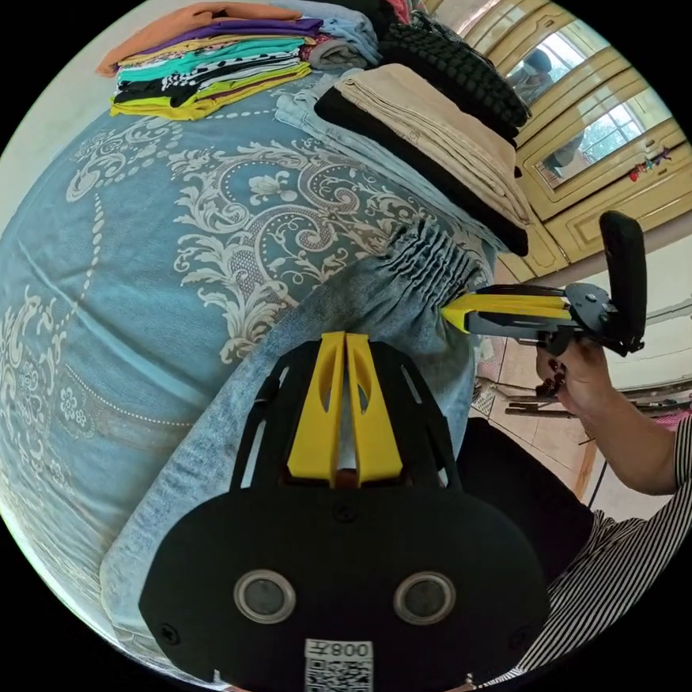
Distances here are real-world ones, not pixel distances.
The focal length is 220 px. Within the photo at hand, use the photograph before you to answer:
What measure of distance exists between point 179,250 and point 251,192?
108mm

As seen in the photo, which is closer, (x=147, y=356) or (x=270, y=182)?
(x=147, y=356)

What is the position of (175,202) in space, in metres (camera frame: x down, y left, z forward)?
(-0.171, 0.203, 0.183)

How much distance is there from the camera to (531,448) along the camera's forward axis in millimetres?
1267

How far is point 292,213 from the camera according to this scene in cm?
22.5

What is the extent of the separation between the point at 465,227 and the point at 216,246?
1.196 feet

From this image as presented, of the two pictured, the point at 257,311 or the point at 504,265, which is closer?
the point at 257,311

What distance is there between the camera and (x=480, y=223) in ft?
0.943

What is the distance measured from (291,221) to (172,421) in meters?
0.243

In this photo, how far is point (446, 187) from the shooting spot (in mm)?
260

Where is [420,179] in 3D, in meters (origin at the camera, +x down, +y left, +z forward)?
(-0.252, -0.113, 0.269)

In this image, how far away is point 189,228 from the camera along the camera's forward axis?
7.38 inches

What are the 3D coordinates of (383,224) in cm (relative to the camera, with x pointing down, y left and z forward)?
(-15.6, -4.9, 25.9)

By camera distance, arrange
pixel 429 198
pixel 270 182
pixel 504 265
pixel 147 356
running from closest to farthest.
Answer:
pixel 147 356
pixel 270 182
pixel 429 198
pixel 504 265

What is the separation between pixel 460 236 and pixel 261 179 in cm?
30.2

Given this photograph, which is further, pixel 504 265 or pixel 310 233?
pixel 504 265

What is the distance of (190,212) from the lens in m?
0.188

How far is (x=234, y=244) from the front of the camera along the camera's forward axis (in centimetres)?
20.2

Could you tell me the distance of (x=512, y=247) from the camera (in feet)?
0.944

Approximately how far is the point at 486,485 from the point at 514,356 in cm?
139.3

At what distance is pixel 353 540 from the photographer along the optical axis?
41mm

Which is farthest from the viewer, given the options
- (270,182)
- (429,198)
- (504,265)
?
(504,265)

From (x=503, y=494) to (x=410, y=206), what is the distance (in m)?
0.423
